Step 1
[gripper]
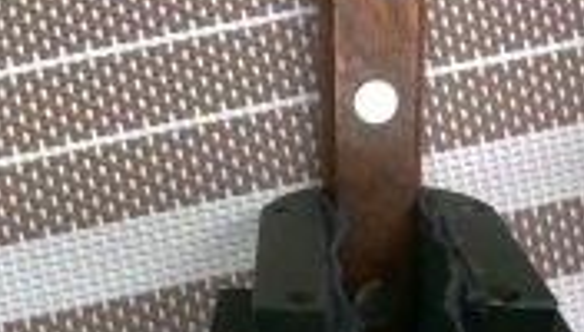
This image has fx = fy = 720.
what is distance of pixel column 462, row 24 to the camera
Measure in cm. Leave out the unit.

11.3

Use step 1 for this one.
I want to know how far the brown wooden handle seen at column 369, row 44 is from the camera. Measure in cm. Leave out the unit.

9.4

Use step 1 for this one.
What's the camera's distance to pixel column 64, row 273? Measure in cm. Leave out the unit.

10.7

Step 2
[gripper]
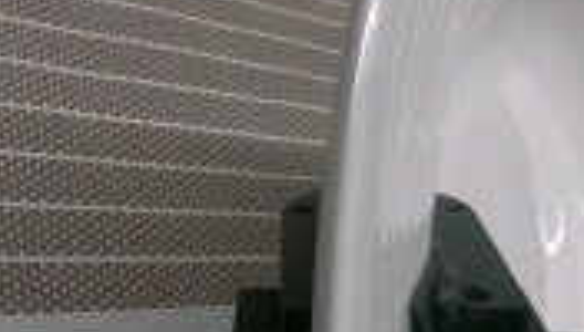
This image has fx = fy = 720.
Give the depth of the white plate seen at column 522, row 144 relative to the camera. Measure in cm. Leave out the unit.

18.0

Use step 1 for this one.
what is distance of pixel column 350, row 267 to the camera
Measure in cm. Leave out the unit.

9.6

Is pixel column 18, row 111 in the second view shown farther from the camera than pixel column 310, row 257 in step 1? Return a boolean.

true

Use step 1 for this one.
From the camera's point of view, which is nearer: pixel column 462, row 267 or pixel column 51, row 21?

pixel column 462, row 267

